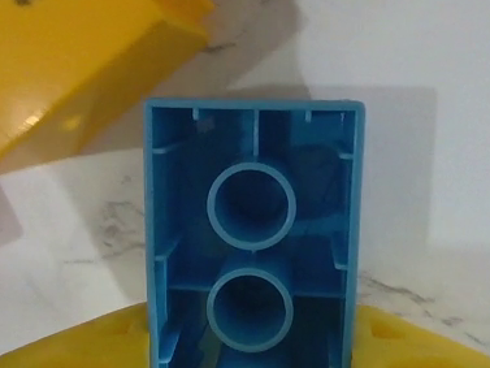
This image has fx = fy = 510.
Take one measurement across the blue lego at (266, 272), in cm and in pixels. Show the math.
Actual size ≈ 3.1 cm
Endpoints: (147, 272), (356, 272)
Size in pixels = 356 − 147 = 209 px
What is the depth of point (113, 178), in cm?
10.3
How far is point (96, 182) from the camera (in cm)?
10.4
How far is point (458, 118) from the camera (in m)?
0.093
